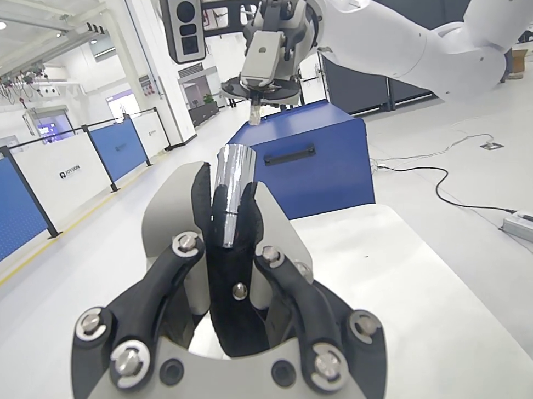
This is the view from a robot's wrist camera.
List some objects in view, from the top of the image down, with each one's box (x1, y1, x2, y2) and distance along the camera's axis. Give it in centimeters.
1. blue metal box: [229, 101, 375, 219]; 71.6 cm
2. white barrier panel: [132, 112, 169, 158]; 589.6 cm
3. blue barrier panel: [90, 119, 148, 182]; 486.1 cm
4. white barrier panel: [15, 133, 110, 224]; 360.9 cm

